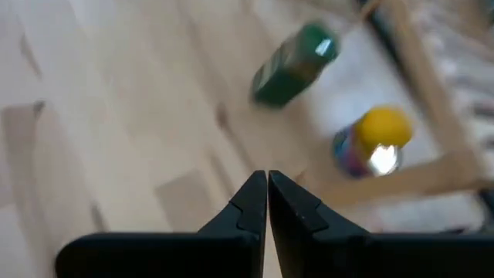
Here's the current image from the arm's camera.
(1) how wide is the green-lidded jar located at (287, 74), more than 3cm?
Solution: Yep.
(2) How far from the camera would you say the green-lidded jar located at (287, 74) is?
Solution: The depth is 255mm.
